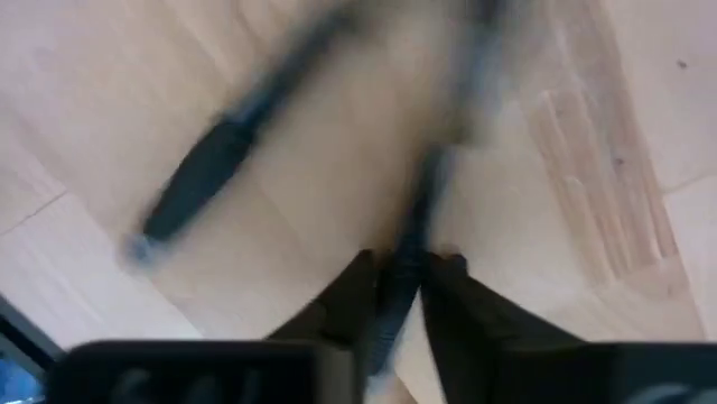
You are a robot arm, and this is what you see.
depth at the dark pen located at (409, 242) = 10.0 centimetres
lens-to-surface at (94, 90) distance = 9.2 centimetres
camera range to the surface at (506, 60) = 8.4 centimetres
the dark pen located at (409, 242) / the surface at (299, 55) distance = 5.6 centimetres
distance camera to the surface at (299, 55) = 8.8 centimetres
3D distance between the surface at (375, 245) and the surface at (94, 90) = 8.4 centimetres
